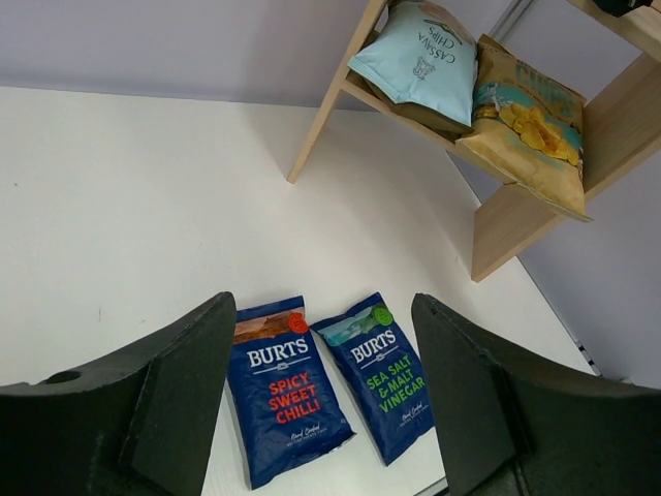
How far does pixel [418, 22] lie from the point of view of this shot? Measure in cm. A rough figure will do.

~52 centimeters.

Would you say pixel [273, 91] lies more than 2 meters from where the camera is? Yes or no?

No.

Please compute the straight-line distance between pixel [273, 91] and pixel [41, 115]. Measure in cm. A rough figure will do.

~39 centimeters.

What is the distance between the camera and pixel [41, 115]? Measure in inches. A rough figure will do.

~23 inches.

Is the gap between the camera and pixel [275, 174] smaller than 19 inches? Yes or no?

No.

